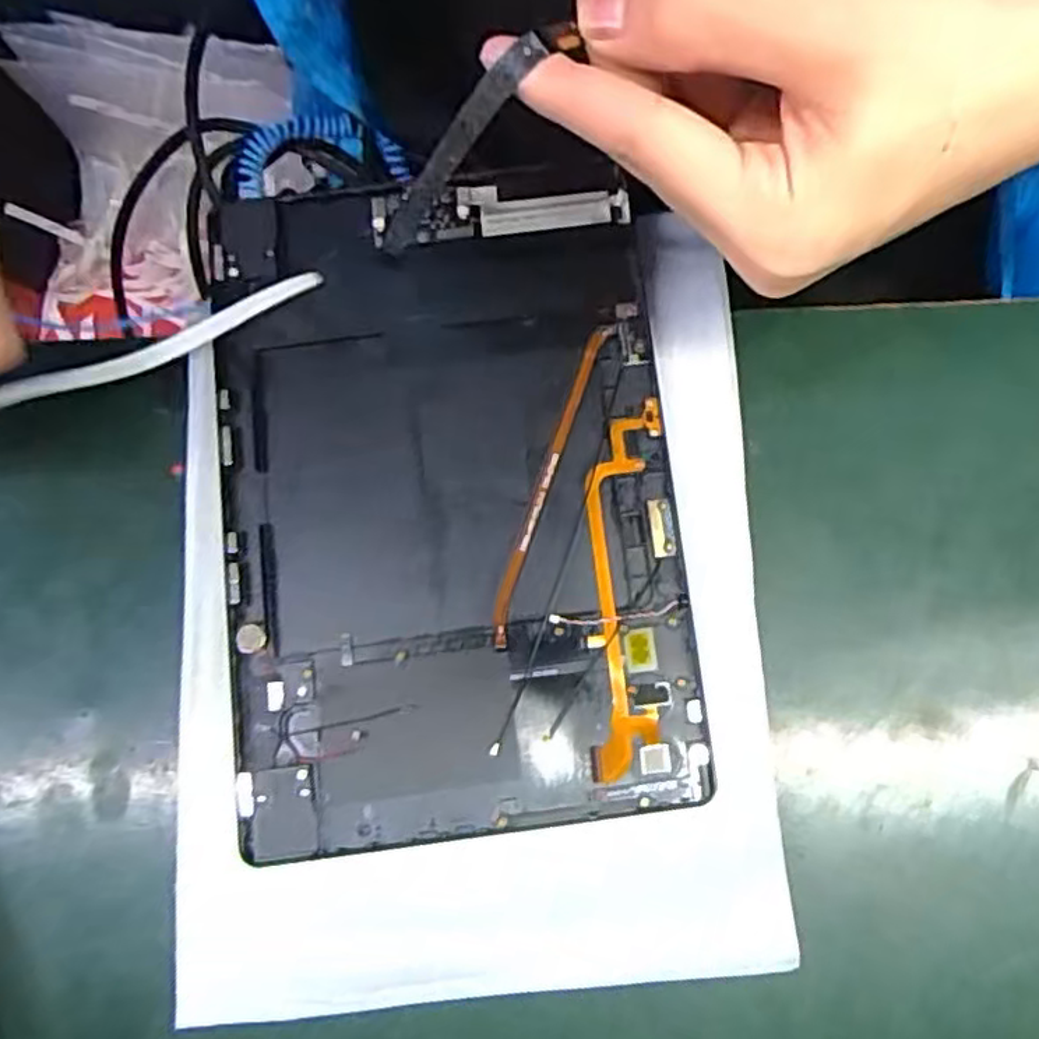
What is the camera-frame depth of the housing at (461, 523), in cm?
28.7
